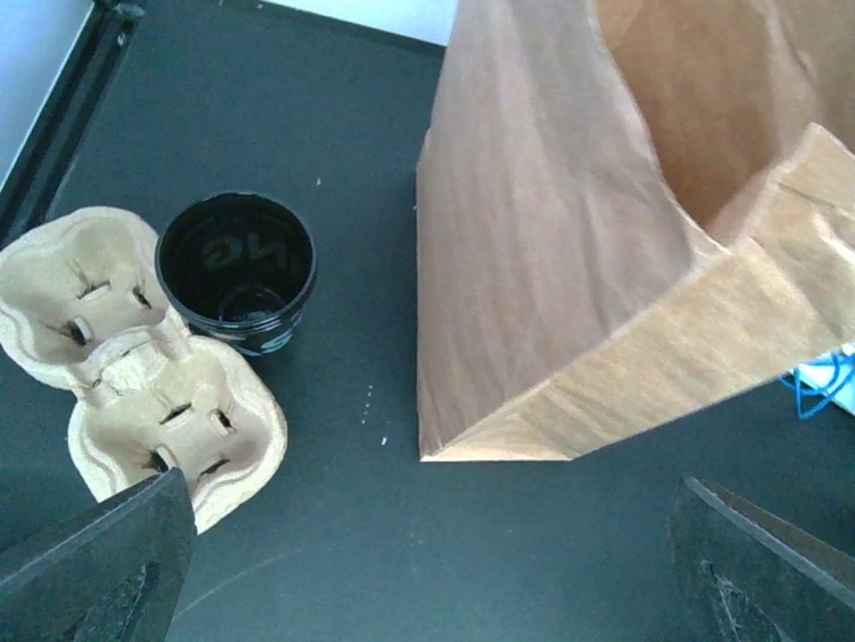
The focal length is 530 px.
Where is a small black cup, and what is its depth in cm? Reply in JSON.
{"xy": [237, 276], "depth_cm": 37.5}
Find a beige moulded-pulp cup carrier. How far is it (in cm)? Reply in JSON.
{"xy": [122, 361], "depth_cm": 30.2}
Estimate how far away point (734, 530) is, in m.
0.07
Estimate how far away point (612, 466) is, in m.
0.41
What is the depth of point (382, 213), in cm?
45.4
